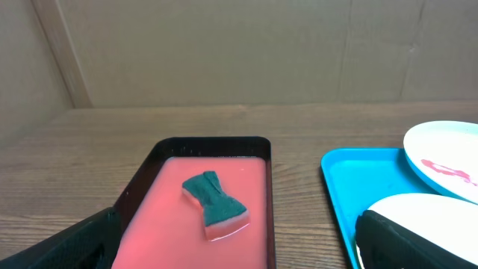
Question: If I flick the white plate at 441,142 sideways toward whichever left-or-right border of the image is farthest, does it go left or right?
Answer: left

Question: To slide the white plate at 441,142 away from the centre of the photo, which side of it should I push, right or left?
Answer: left

